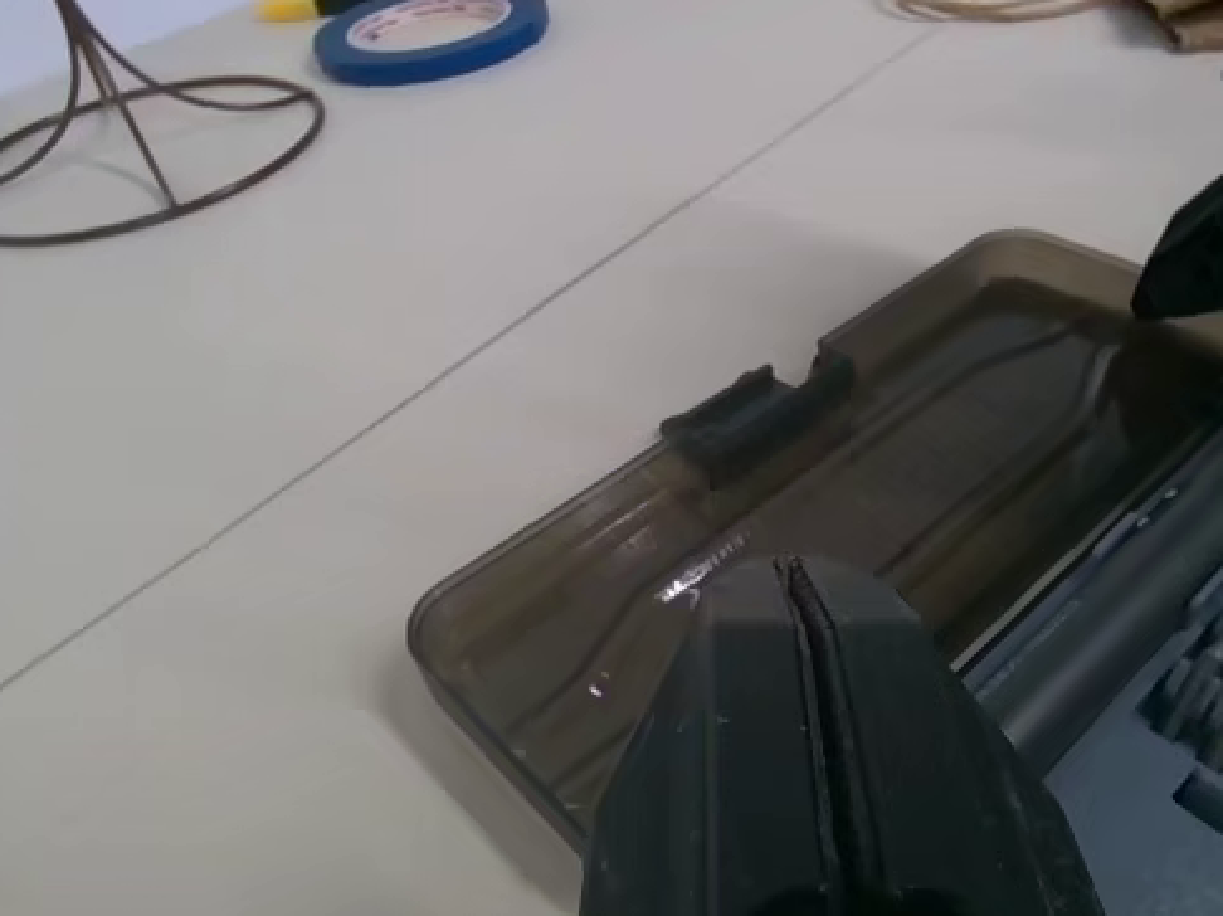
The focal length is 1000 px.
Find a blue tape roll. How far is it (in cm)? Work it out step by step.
Pixel: (371, 44)
Edges: (315, 52), (548, 13)
Size in the image = sqrt((548 - 315)^2 + (52 - 13)^2) = 236 px
Real size ≈ 11.5 cm
Depth = focal length * real size / size in the image = 1000 * 11.5 / 236 = 48.7 cm
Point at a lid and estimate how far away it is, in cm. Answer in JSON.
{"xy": [985, 413], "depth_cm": 24.5}
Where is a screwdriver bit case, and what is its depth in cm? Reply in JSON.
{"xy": [1199, 557], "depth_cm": 19.3}
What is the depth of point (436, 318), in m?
0.308
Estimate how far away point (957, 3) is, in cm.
46.4
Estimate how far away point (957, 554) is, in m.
0.216
